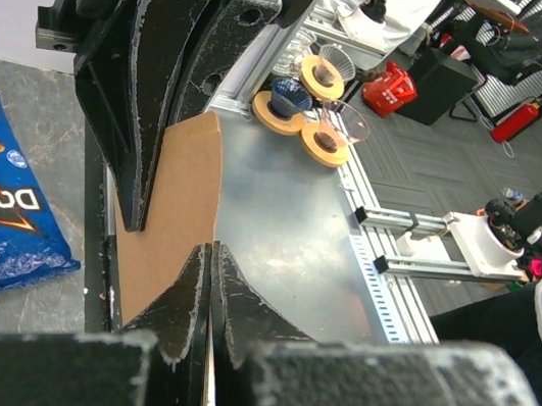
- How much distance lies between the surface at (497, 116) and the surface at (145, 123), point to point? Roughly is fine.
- roughly 446 cm
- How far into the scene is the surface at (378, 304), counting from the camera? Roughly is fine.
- roughly 81 cm
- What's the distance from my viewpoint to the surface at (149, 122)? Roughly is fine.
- roughly 17 cm
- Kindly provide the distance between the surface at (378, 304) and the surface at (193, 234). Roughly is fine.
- roughly 70 cm
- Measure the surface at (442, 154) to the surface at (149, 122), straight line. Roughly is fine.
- roughly 334 cm
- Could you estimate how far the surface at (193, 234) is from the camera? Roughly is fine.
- roughly 17 cm
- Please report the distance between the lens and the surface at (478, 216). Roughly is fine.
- roughly 103 cm
